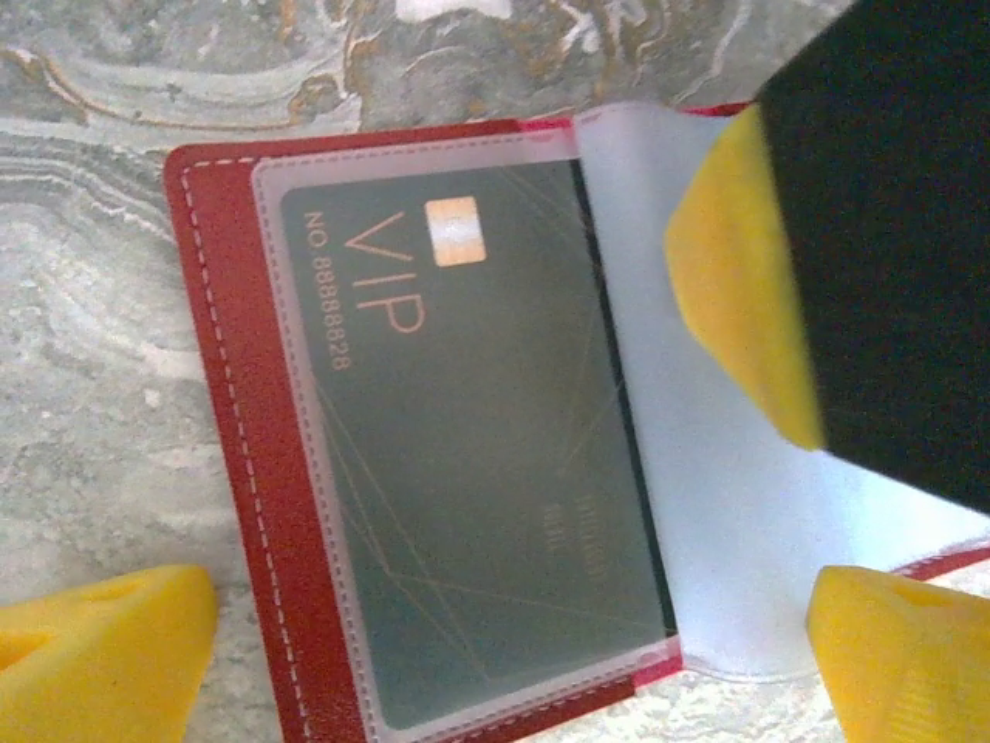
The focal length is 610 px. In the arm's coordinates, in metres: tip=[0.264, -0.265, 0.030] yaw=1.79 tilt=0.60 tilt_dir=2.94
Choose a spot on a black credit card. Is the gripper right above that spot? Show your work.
Black credit card: pixel (481, 466)
Where the gripper would land: (500, 590)
Offset right in the image ≈ -0.003 m
Offset up in the image ≈ 0.020 m
Image right, in the arm's axes = (cos(yaw), sin(yaw)) = (cos(1.79), sin(1.79)) = (-0.217, 0.976)
Image up, in the arm's axes = (-sin(yaw), cos(yaw)) = (-0.976, -0.217)
Move = offset right × image right + offset up × image up = -0.003 × (-0.217, 0.976) + 0.020 × (-0.976, -0.217) = (-0.019, -0.007) m
Goal = tip + move = (0.264, -0.265) + (-0.019, -0.007) = (0.245, -0.272) m
Distance to move = √((-0.019)² + (-0.007)²) = 0.02025 m
Lined up (within 0.02 m)? 0.02025 ≥ 0.02, so no
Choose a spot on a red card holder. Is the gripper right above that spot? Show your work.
Red card holder: pixel (218, 435)
Where the gripper would land: (500, 590)
Offset right in the image ≈ -0.045 m
Offset up in the image ≈ 0.025 m
Image right, in the arm's axes = (cos(yaw), sin(yaw)) = (cos(1.79), sin(1.79)) = (-0.217, 0.976)
Image up, in the arm's axes = (-sin(yaw), cos(yaw)) = (-0.976, -0.217)
Move = offset right × image right + offset up × image up = -0.045 × (-0.217, 0.976) + 0.025 × (-0.976, -0.217) = (-0.015, -0.049) m
Goal = tip + move = (0.264, -0.265) + (-0.015, -0.049) = (0.249, -0.314) m
Distance to move = √((-0.015)² + (-0.049)²) = 0.051 m
Lined up (within 0.02 m)? 0.051 ≥ 0.02, so no
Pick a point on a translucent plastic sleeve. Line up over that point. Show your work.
Translucent plastic sleeve: pixel (727, 528)
Where the gripper would land: (500, 590)
Offset right in the image ≈ 0.042 m
Offset up in the image ≈ 0.009 m
Image right, in the arm's axes = (cos(yaw), sin(yaw)) = (cos(1.79), sin(1.79)) = (-0.217, 0.976)
Image up, in the arm's axes = (-sin(yaw), cos(yaw)) = (-0.976, -0.217)
Move = offset right × image right + offset up × image up = 0.042 × (-0.217, 0.976) + 0.009 × (-0.976, -0.217) = (-0.018, 0.039) m
Goal = tip + move = (0.264, -0.265) + (-0.018, 0.039) = (0.246, -0.226) m
Distance to move = √((-0.018)² + 0.039²) = 0.043 m
Already lined up (within 0.02 m)? 0.043 ≥ 0.02, so no
